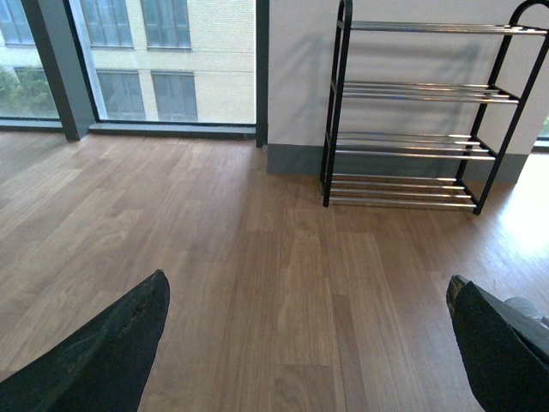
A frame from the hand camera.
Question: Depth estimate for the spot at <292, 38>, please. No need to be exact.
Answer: 99 cm.

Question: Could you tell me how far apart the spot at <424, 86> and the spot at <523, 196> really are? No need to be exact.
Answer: 52 cm.

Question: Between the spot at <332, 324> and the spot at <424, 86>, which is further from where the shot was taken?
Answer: The spot at <424, 86>.

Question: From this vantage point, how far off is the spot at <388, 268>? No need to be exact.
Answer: 83 cm.

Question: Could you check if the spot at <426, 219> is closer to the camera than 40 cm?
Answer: Nope.

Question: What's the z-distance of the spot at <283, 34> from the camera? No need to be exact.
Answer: 99 cm.

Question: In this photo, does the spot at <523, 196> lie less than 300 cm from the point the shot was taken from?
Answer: Yep.

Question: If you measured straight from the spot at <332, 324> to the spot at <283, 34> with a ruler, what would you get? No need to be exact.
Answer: 80 cm.

